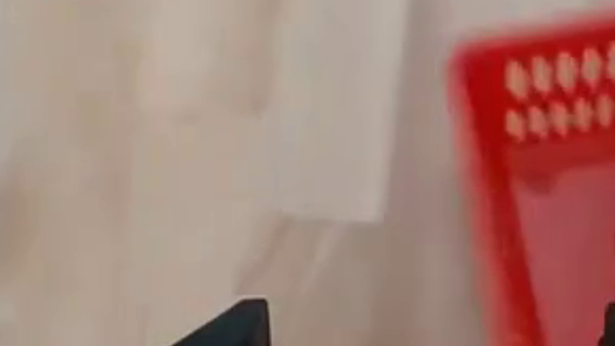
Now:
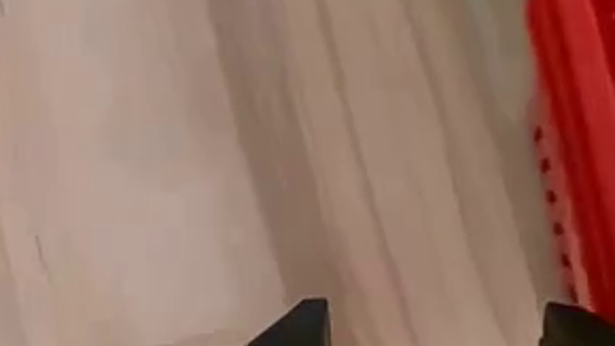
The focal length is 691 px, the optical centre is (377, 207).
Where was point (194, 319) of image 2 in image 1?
out of view
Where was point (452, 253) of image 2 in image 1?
out of view
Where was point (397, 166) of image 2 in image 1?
out of view
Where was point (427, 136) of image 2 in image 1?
out of view
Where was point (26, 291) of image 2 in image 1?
out of view
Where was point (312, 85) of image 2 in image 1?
out of view
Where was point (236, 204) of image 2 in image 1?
out of view
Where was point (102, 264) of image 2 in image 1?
out of view
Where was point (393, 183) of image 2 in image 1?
out of view
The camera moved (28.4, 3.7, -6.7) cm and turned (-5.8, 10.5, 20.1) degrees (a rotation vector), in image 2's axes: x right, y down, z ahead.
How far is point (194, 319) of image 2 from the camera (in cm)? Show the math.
Match in image 1: out of view, so can't triangulate
Estimated depth ≈ 30.4 cm
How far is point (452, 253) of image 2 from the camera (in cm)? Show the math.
Match in image 1: out of view, so can't triangulate
Estimated depth ≈ 31.6 cm
